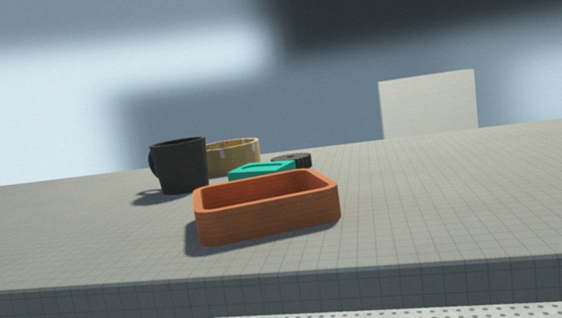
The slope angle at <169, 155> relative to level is 85°.
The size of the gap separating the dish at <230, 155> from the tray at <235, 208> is 20.2 cm.
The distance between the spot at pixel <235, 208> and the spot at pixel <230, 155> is 31.2 cm.
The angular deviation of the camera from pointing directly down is 81°.
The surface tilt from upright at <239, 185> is 0°.
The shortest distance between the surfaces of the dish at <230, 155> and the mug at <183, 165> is 3.3 cm.
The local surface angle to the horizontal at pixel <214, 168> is 87°.
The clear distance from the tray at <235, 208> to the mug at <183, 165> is 12.2 cm.
